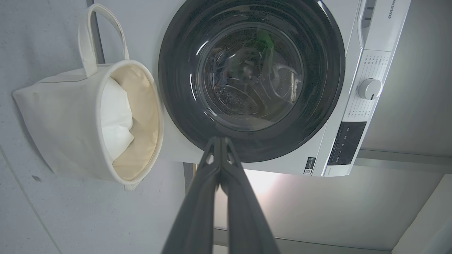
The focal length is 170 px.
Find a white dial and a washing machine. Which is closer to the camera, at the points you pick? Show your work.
White dial: at (371, 86), depth ≈ 43.7 cm
Washing machine: at (269, 68), depth ≈ 48.8 cm
Compare the depths: 43.7 < 48.8
Closer: white dial
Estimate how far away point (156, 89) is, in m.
0.53
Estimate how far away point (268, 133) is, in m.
0.52
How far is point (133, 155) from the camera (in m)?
0.52
